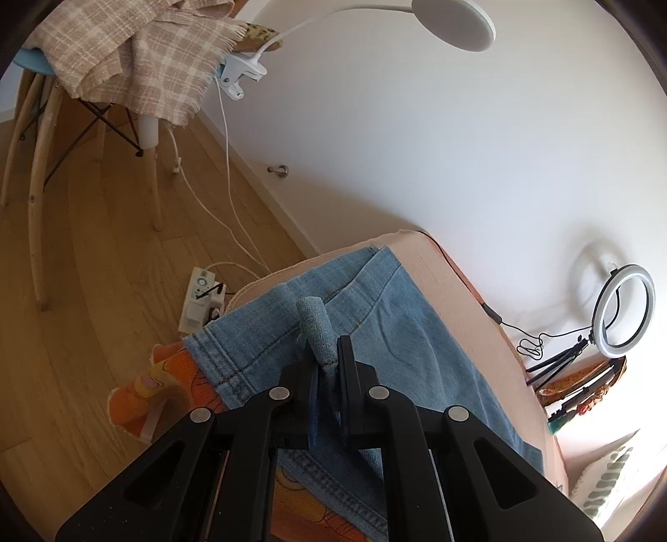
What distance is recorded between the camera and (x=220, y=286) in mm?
415

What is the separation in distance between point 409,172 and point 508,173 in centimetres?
25.2

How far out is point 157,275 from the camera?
0.453 m

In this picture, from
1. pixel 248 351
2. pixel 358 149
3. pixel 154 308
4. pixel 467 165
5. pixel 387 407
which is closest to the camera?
pixel 387 407

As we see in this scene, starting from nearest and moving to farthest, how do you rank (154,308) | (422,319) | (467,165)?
(422,319) → (154,308) → (467,165)

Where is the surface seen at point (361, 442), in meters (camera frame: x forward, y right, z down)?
(0.066, 0.009, 0.050)

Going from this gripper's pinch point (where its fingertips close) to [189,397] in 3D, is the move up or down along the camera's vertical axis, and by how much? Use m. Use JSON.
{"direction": "down", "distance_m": 0.023}

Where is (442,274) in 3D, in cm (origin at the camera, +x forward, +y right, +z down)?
(43.2, 19.9, -0.6)

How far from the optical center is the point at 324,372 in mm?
100

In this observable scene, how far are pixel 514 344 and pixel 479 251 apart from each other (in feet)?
0.925

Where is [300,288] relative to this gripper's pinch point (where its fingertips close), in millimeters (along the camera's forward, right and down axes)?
(44, -20, -28)

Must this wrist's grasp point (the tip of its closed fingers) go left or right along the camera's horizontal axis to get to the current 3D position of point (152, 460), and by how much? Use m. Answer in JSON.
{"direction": "left", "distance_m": 0.046}

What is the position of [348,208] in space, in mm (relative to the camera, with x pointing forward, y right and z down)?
(713, 51, -196)

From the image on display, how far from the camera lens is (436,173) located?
0.558 m

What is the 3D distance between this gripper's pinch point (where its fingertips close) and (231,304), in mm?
59

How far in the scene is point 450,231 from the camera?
22.92 inches

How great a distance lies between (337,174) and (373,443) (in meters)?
0.721

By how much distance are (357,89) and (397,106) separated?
0.444 ft

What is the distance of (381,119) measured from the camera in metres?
0.583

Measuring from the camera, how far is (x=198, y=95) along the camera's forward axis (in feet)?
0.743

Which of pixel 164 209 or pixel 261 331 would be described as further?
pixel 164 209

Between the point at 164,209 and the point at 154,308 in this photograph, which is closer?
the point at 154,308

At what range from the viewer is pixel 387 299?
0.230 meters

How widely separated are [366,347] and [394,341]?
1.32 inches

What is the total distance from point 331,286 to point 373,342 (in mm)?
54

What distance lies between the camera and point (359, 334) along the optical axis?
182 mm

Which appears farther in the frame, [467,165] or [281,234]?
[281,234]
